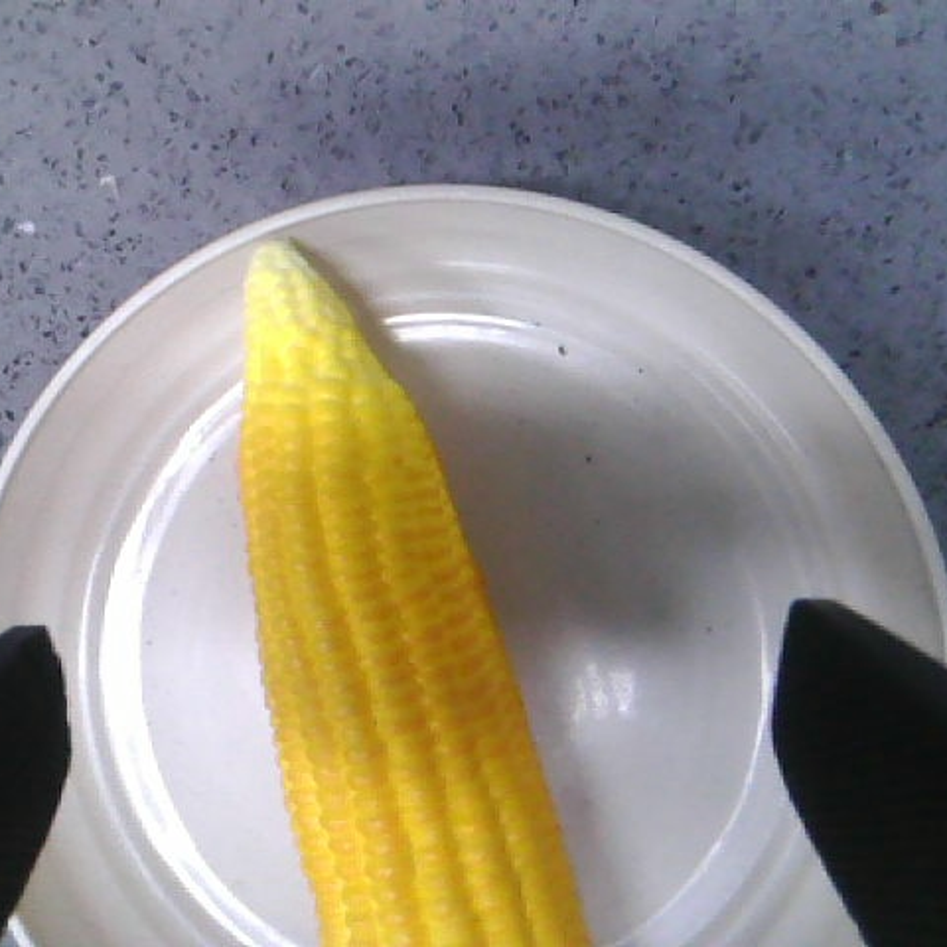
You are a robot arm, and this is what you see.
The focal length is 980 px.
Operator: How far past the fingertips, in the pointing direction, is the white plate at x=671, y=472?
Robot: That'd be 0.088 m.
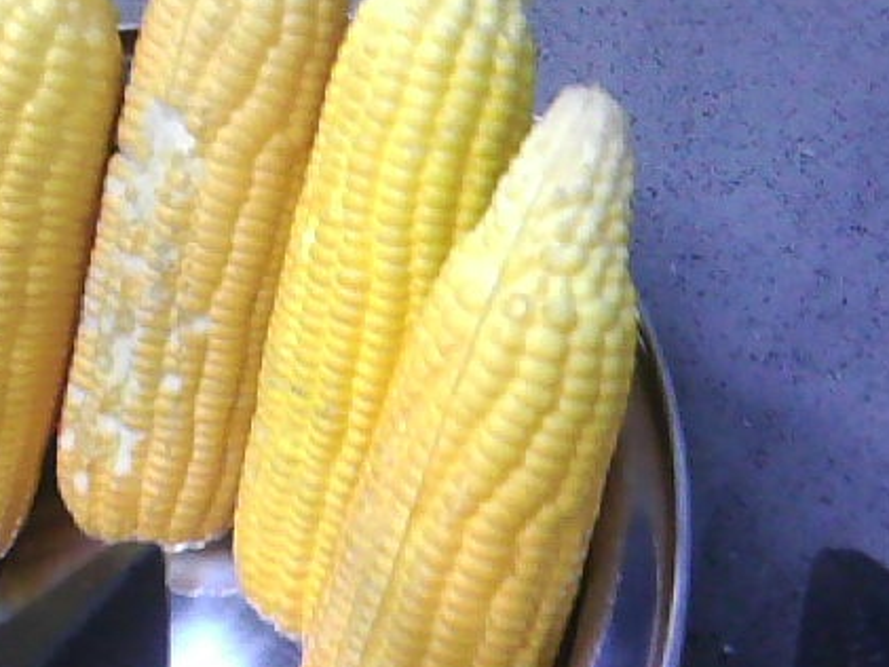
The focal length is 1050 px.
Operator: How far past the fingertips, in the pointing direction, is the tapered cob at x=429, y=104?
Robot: That'd be 0.103 m.
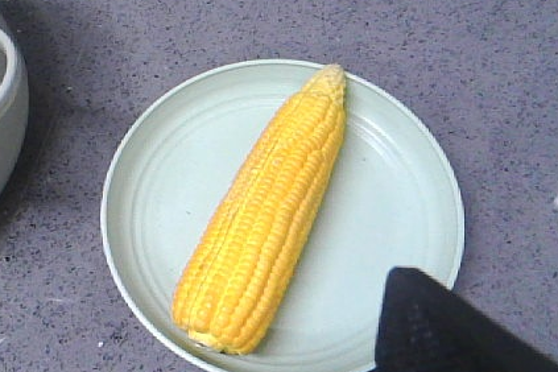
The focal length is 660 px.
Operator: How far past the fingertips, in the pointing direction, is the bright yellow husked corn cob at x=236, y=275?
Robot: That'd be 0.177 m.
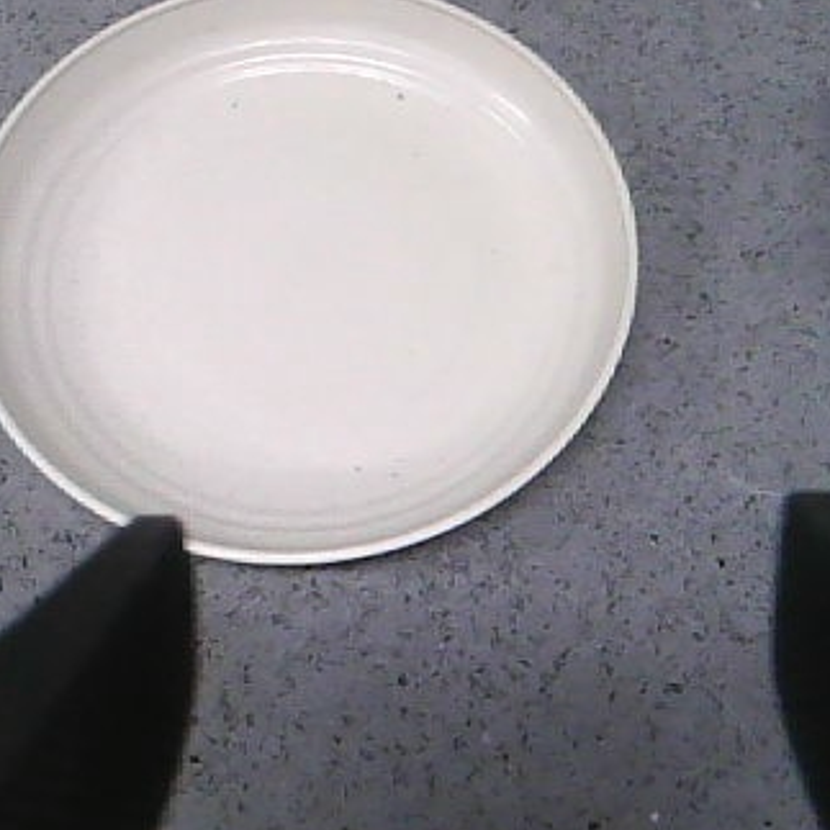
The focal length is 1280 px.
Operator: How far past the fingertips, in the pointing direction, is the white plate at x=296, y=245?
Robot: That'd be 0.270 m.
